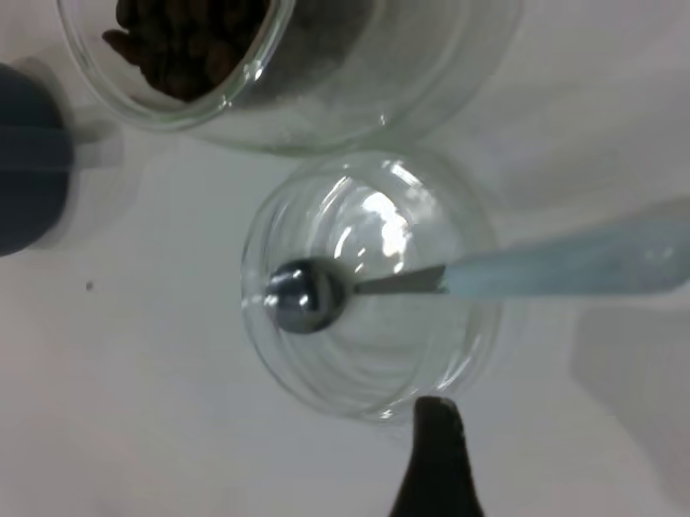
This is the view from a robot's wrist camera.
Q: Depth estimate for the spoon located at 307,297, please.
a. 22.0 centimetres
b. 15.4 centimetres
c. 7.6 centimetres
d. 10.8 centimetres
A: a
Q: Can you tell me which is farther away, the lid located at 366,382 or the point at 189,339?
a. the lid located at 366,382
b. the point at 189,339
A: b
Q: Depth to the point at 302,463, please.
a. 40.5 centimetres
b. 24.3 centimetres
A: b
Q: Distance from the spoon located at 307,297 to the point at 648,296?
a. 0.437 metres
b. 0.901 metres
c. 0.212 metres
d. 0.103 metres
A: d
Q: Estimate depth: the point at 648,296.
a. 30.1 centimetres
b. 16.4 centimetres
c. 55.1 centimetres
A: b
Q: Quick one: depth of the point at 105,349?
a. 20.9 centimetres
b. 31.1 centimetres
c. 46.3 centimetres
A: b
